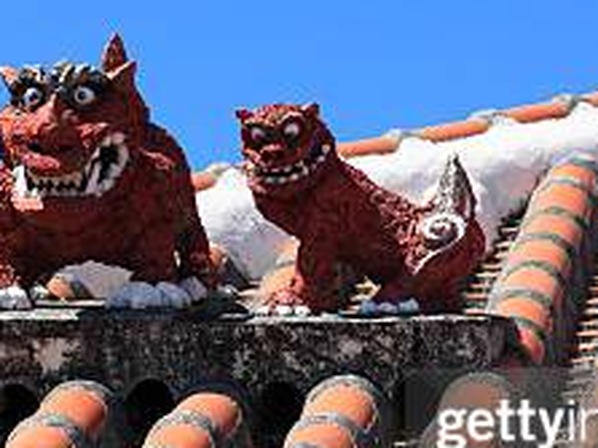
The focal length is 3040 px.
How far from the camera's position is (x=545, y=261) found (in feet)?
34.1

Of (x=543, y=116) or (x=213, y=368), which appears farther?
(x=543, y=116)

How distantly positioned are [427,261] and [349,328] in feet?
1.25

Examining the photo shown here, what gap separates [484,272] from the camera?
35.3 ft

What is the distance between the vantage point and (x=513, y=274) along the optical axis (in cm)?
1024

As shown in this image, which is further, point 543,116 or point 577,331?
point 543,116

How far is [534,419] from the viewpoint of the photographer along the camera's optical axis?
889 cm

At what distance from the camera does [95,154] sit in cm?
971

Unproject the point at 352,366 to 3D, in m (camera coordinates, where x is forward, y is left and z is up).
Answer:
(9.46, -0.17, -0.44)

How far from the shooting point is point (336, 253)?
968 cm

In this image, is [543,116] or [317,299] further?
[543,116]

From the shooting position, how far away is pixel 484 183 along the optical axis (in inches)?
458

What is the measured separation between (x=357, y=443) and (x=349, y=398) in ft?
1.03

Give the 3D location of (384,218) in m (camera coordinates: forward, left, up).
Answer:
(9.73, -0.27, 0.02)

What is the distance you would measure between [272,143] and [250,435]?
3.13 feet

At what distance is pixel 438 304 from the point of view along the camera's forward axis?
969 centimetres

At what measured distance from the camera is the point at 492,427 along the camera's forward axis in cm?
885

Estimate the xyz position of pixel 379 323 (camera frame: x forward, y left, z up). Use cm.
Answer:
(942, -25, -31)

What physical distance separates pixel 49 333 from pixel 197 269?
587mm

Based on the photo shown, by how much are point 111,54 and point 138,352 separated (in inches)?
38.4

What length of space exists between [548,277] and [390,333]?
98 cm
